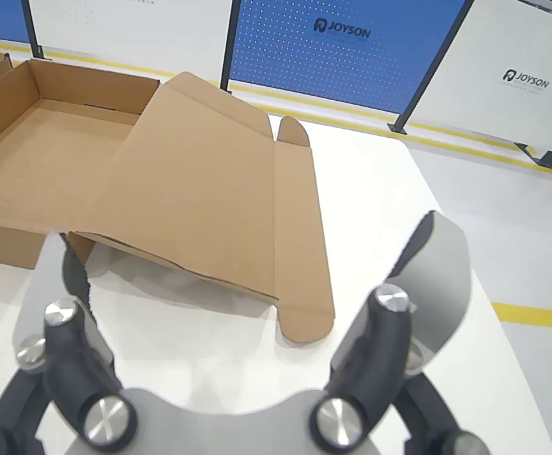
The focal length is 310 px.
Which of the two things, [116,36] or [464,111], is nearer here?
[116,36]

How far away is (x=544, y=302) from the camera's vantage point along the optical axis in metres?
1.629

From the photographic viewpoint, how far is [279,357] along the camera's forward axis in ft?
0.936

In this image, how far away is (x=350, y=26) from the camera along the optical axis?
82.33 inches

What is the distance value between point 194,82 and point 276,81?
2.104m

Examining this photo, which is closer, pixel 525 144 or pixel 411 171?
pixel 411 171

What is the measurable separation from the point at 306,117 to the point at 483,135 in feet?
5.460

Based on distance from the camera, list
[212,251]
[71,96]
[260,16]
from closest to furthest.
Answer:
1. [212,251]
2. [71,96]
3. [260,16]

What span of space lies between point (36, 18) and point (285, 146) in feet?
8.603

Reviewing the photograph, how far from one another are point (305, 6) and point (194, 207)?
2224 mm

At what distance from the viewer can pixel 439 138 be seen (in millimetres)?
2645

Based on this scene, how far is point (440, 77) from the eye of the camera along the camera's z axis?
2.364 meters

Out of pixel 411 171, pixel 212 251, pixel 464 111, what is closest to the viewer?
pixel 212 251

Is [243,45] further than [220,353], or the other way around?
[243,45]

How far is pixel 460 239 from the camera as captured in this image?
0.318ft

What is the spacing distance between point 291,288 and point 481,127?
3.039 m

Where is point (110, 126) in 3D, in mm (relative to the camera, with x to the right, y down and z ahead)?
(-254, -158, 437)

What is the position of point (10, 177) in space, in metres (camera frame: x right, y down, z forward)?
(-0.327, -0.061, 0.326)

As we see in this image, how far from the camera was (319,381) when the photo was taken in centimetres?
28.1

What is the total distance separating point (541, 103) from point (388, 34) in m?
1.400

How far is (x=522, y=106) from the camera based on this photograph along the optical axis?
2546 mm

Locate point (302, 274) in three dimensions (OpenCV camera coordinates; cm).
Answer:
(3.0, 5.2, 34.8)

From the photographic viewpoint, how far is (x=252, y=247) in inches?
13.20
